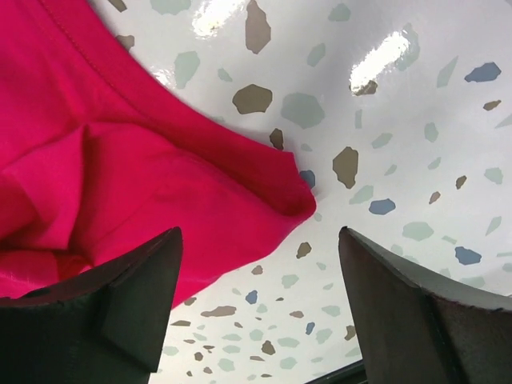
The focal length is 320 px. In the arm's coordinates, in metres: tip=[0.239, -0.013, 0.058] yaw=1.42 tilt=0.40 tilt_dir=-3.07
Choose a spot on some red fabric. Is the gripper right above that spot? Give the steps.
Red fabric: pixel (110, 164)
Where the gripper would land: (267, 189)
Error right in the image: about -0.093 m
Error up in the image: about 0.015 m
Image right, in the arm's axes = (cos(yaw), sin(yaw)) = (cos(1.42), sin(1.42)) = (0.150, 0.989)
Image up, in the arm's axes = (-sin(yaw), cos(yaw)) = (-0.989, 0.150)
Move = error right * image right + error up * image up = -0.093 * (0.150, 0.989) + 0.015 * (-0.989, 0.150) = (-0.029, -0.090) m
New position = tip + move = (0.239, -0.013) + (-0.029, -0.090) = (0.210, -0.103) m
Distance to move = sqrt((-0.029)^2 + (-0.090)^2) = 0.095 m
Lined up (within 0.02 m)? 0.095 >= 0.02, so no
